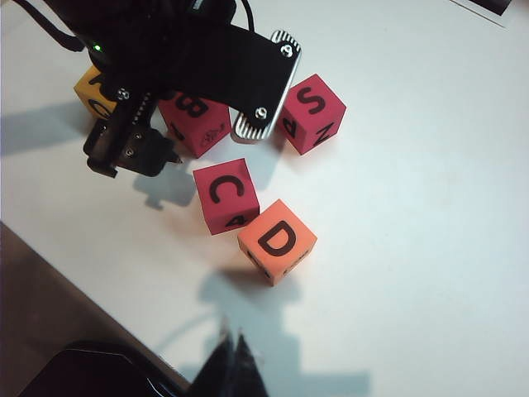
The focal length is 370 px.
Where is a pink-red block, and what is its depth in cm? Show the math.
Position in the image: (225, 185)
Opposite edges: (218, 164), (236, 227)
Size in pixels = √((236 − 218)² + (227 − 164)²) = 66 px
Physical size ≈ 6.5 cm
Depth = focal length × physical size / size in pixels = 370 × 6.5 / 66 = 36.4 cm
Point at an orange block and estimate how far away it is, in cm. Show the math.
Position in the image: (276, 240)
Opposite edges: (255, 218), (297, 264)
Size in pixels = √((297 − 255)² + (264 − 218)²) = 62 px
Physical size ≈ 5.4 cm
Depth = focal length × physical size / size in pixels = 370 × 5.4 / 62 = 32.2 cm
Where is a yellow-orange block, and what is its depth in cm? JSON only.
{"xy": [100, 107], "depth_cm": 38.4}
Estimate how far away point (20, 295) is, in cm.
107.5
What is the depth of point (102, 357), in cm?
92.5
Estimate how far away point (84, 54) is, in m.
0.452
